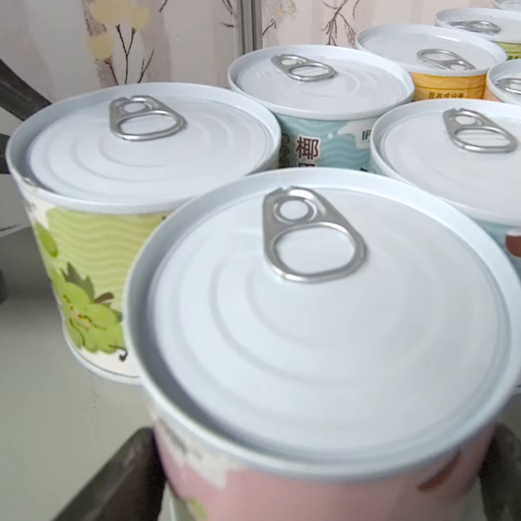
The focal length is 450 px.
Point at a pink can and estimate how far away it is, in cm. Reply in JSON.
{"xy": [321, 312], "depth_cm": 8.0}
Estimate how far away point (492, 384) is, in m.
0.07
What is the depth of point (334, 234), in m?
0.10
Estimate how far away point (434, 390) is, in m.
0.07
